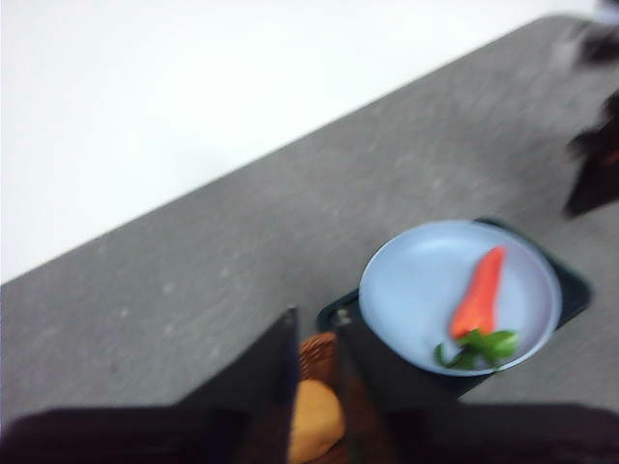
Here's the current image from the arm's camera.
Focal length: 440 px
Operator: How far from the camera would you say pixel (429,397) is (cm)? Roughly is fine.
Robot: Roughly 8 centimetres.
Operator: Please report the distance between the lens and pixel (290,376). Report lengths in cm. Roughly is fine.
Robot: It's roughly 11 centimetres from the lens.
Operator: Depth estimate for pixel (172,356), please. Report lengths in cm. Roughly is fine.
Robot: 55 centimetres, roughly.
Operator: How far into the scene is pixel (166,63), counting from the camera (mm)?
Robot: Roughly 661 millimetres from the viewpoint.
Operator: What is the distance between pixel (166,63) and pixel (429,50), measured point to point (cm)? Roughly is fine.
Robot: That's roughly 52 centimetres.
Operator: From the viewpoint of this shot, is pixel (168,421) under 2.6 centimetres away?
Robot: No
